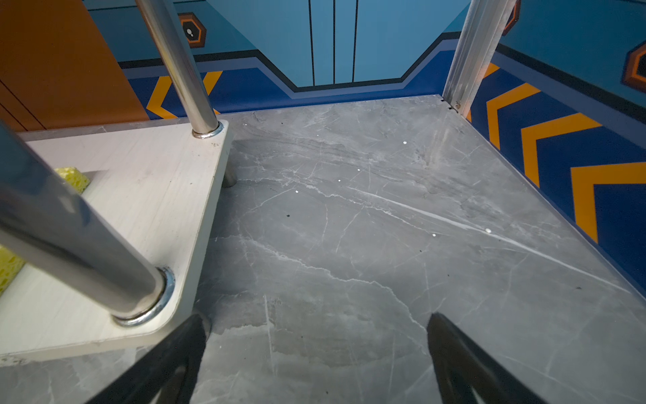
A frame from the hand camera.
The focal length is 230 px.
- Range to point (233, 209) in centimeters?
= 24.7
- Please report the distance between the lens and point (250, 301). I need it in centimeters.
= 18.2
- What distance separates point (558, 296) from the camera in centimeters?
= 17.2
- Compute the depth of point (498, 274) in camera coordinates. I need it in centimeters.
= 18.6
